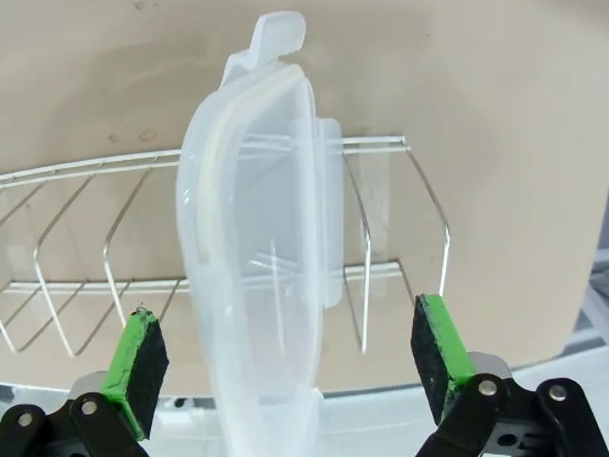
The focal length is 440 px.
Between the spot at (400, 442) and the spot at (348, 311), the more distant from the lens is the spot at (400, 442).
The camera sees the spot at (423, 226) at a depth of 27.7 cm.
Of the pair the spot at (469, 391) and the spot at (566, 81), the one farther out is the spot at (566, 81).
The estimated distance from the spot at (420, 121) to the spot at (423, 226) is 6.8 cm.
The camera sees the spot at (420, 121) at a depth of 25.0 cm.
The camera sees the spot at (83, 141) at a depth of 25.7 cm.
